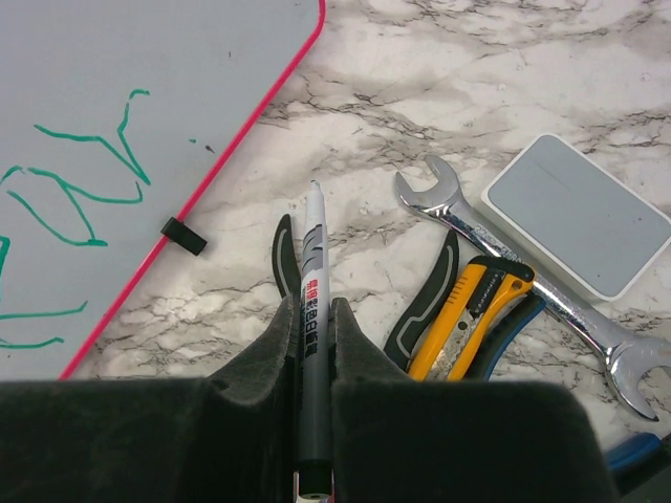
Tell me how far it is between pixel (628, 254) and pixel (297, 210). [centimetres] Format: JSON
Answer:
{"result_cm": 21.5}
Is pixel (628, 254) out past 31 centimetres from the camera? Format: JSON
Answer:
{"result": false}
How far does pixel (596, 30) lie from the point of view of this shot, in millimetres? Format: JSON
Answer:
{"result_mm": 312}
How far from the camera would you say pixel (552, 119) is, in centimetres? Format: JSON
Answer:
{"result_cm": 29.7}
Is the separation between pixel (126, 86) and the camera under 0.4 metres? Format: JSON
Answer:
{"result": true}
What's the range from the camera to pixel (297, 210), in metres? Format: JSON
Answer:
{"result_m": 0.299}
